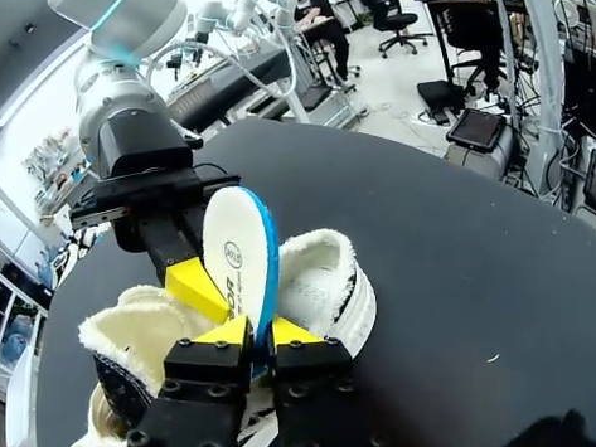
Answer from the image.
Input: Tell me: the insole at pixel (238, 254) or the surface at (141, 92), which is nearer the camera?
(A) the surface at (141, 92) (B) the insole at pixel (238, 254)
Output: B
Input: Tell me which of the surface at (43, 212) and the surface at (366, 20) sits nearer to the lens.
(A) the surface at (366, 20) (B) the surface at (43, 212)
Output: B
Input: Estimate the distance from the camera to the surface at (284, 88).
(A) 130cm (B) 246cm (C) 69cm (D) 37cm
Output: A
